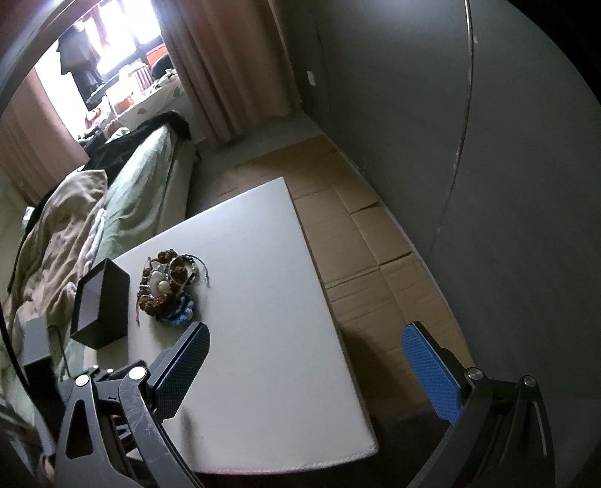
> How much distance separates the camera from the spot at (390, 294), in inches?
about 25.8 inches
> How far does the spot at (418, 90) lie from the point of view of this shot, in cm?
about 36.3 centimetres
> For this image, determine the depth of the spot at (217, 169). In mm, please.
about 1298 millimetres
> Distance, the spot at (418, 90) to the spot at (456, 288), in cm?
about 50.0 centimetres
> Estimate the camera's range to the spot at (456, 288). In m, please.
about 0.517 metres
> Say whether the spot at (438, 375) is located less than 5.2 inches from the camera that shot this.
yes
